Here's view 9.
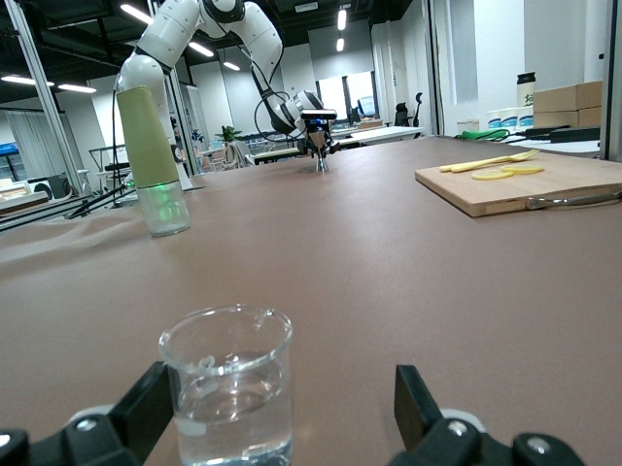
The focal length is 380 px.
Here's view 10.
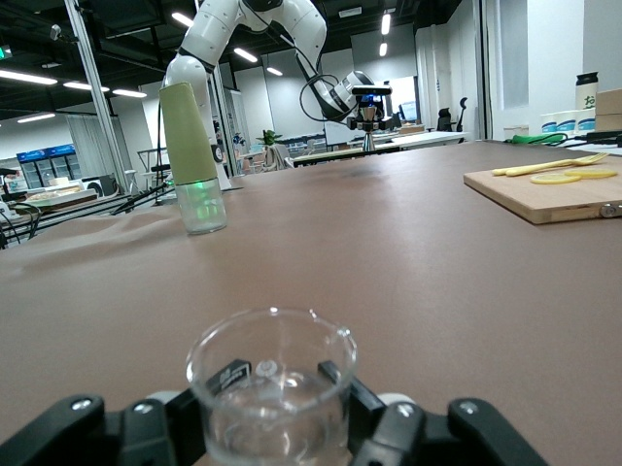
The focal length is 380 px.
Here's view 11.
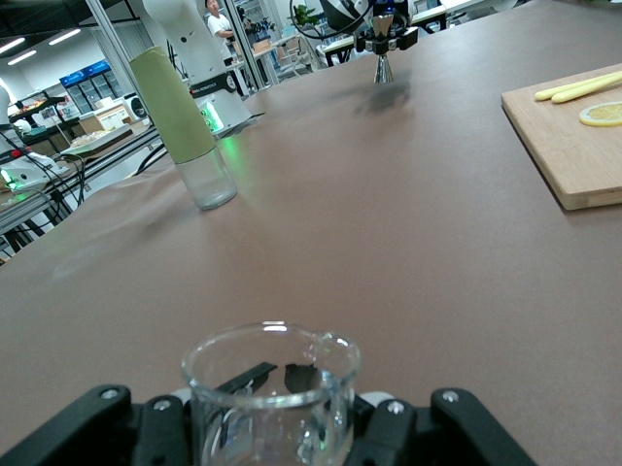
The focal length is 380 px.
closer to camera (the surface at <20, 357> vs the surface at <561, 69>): surface at <20, 357>
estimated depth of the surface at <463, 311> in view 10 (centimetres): 24
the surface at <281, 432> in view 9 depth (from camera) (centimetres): 15
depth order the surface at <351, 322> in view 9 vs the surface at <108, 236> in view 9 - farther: surface at <108, 236> in view 9
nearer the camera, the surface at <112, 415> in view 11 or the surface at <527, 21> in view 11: surface at <112, 415> in view 11
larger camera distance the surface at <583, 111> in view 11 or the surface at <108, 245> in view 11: surface at <108, 245> in view 11
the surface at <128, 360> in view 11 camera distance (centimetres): 34
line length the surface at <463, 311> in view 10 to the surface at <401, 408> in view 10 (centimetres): 14
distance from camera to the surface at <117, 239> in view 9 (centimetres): 65
